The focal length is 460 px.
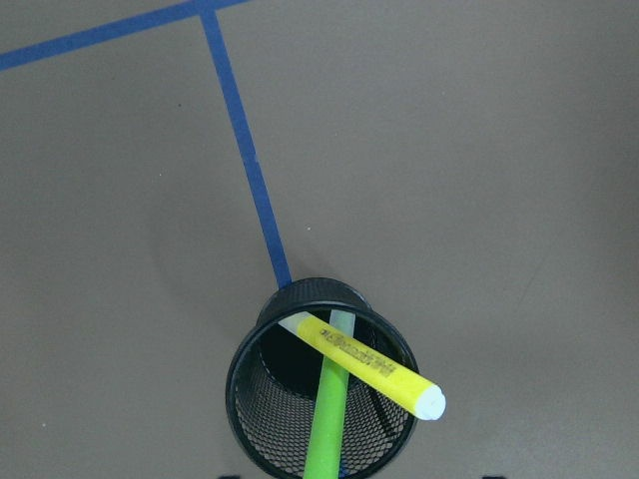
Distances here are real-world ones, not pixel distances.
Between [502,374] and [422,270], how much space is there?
0.295 feet

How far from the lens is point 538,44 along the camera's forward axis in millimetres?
301

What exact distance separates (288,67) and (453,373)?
23.1 centimetres

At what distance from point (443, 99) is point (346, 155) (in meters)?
0.073

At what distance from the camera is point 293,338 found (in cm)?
30.1

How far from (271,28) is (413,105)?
0.104 m

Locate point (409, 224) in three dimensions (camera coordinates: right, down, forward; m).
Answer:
(0.060, -0.009, 0.305)

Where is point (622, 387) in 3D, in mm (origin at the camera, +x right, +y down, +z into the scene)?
(208, 103, 315)

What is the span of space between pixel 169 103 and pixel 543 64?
0.805ft

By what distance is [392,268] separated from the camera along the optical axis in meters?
0.306

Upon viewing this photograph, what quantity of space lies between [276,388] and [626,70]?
0.311 metres

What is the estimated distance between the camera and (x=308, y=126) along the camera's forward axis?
29.9cm

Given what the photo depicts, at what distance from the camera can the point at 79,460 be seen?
306mm

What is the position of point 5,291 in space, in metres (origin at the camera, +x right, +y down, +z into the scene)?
(-0.205, 0.035, 0.300)

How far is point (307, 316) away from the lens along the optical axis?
0.263m

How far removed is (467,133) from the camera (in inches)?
11.92

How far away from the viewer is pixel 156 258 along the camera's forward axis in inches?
11.85

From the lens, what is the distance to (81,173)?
0.297 metres
